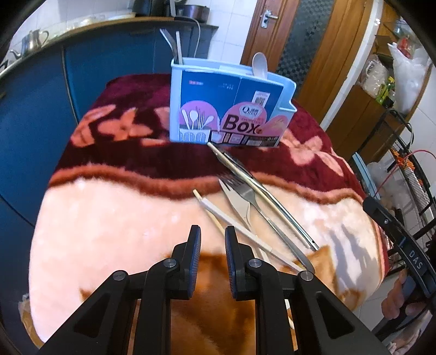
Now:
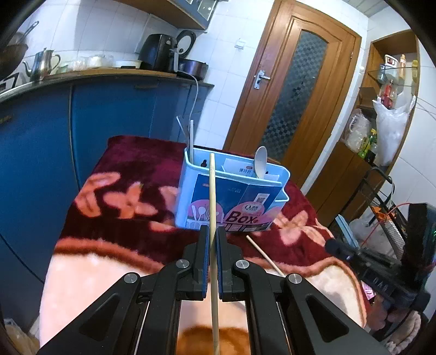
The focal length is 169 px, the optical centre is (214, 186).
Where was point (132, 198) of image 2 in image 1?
[126, 122]
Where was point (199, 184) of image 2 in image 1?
[185, 82]
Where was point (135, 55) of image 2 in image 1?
[128, 10]
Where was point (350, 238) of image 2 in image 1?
[369, 180]
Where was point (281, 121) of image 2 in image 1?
[293, 60]
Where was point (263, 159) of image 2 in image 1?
[262, 66]
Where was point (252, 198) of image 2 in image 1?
[249, 98]
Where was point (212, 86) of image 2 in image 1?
[217, 27]
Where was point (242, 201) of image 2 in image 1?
[237, 101]
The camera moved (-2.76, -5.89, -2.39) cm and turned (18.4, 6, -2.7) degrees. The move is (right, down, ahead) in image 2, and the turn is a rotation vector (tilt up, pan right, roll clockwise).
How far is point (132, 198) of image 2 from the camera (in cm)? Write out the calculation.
In image 1: (126, 122)
Lens distortion: too large to triangulate
Estimated depth ~ 28.1 cm
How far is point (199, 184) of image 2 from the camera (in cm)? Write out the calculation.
In image 1: (185, 82)
Lens distortion: too large to triangulate
Estimated depth ~ 21.0 cm
